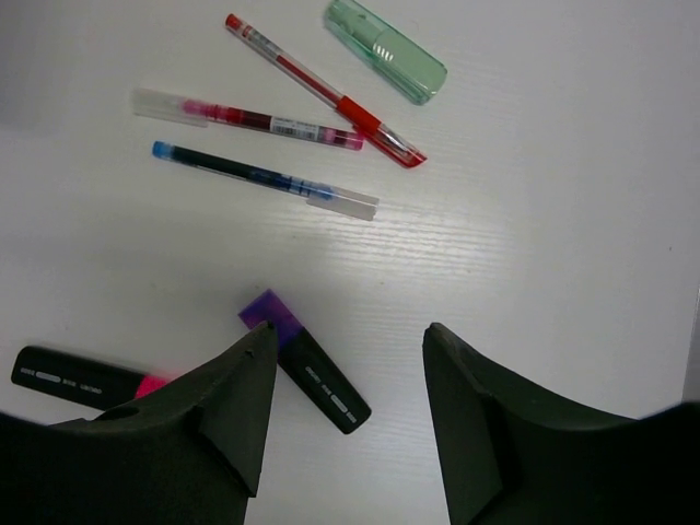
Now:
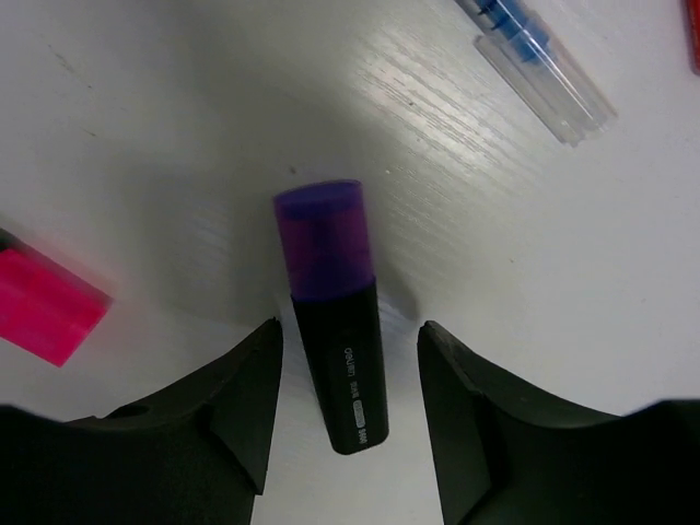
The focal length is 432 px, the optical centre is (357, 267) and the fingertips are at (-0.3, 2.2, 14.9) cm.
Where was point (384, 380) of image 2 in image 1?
[346, 379]
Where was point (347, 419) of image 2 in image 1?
[334, 408]
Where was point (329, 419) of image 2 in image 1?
[325, 408]
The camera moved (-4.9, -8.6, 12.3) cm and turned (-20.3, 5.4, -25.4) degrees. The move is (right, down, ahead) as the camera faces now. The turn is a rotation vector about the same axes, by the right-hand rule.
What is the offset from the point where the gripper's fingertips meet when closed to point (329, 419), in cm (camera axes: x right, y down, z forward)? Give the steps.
Match in image 1: (325, 408)
Lens distortion: small
Corrected for the turn = (325, 408) rotated by (20.3, -5.4, 25.4) degrees = (264, 221)
Shift in y = 221 − 419 = -198 px
Pixels from centre = 221 − 267 = -46 px
Depth = (focal length × move down − pixels from centre × move ahead) / shift = (432 × (-8.6) − (-46) × 12.3) / (-198) = (-3715.2 − (-565.8)) / (-198) = -3149.4 / (-198) = 15.9 cm
Right of the camera = (x − centre x) × depth / focal length = (329 − 357) × 15.9 / 432 = -1.0 cm
Down from the camera = (y − centre y) × depth / focal length = (419 − 267) × 15.9 / 432 = 5.6 cm
Offset = (right, down, depth) − fingertips = (-1.0, 5.6, 15.9) − (-0.3, 2.2, 14.9) = (-0.7, 3.4, 1.0) cm
Between the fingers? no
